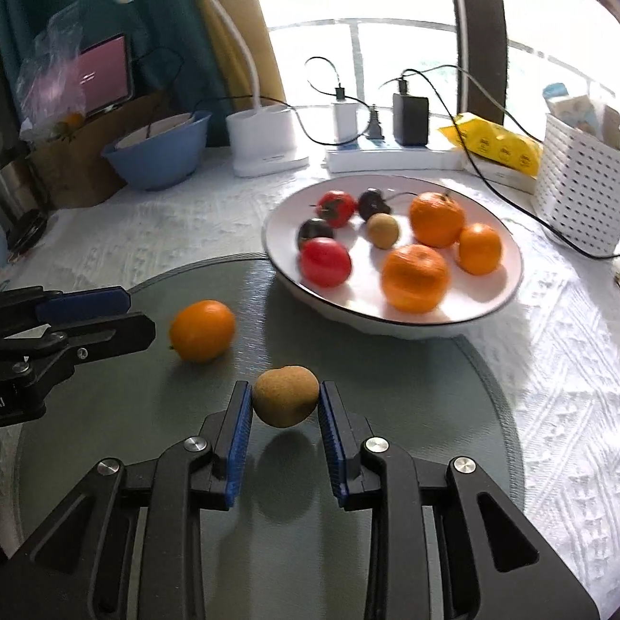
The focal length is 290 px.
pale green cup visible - 0
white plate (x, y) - column 393, row 326
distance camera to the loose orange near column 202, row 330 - 15 centimetres
